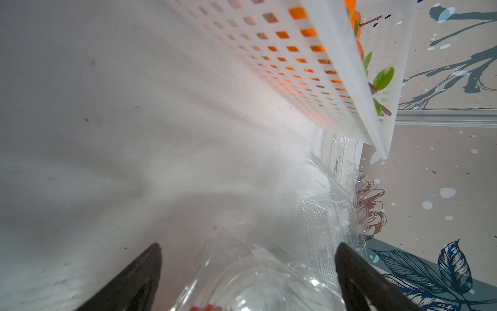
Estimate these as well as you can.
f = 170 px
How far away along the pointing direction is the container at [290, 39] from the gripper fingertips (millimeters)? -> 33 millimeters
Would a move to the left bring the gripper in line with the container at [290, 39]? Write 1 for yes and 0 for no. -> 0
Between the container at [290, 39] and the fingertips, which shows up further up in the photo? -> the container at [290, 39]
